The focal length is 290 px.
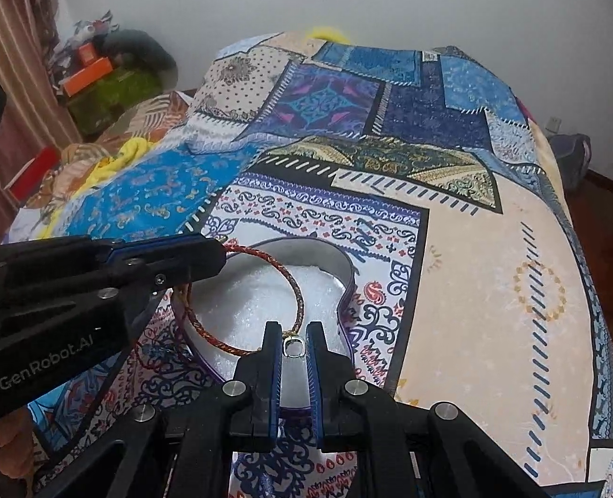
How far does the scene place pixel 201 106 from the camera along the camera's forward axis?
0.472 m

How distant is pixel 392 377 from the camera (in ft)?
0.478

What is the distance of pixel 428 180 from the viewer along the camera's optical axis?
24.7 centimetres

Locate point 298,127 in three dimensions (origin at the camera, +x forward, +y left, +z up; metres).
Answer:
(0.435, 0.010, 0.193)

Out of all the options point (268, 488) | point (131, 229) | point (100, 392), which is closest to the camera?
point (268, 488)

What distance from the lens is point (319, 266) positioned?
172 millimetres

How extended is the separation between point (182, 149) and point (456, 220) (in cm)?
38.2

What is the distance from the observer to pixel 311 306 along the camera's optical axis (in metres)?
0.153

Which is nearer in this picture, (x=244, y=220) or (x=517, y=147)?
(x=244, y=220)

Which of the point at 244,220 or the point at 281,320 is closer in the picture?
the point at 281,320

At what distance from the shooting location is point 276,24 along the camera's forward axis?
1.103 meters

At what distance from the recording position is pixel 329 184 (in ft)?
0.817

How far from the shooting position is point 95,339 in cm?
5.7

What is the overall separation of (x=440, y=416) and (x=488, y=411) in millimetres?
104

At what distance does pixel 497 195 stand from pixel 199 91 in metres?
0.618

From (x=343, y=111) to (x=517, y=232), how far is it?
335mm

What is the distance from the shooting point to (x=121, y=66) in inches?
43.76

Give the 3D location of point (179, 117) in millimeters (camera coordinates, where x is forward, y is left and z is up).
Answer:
(876, 434, 465)

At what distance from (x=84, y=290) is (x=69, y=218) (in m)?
0.341

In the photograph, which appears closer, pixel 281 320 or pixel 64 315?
pixel 64 315

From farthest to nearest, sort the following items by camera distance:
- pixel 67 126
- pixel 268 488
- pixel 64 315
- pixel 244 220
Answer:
1. pixel 67 126
2. pixel 244 220
3. pixel 268 488
4. pixel 64 315

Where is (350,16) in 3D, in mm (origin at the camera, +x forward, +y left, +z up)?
(1001, -217, 1051)

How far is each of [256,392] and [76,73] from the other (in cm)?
172.4
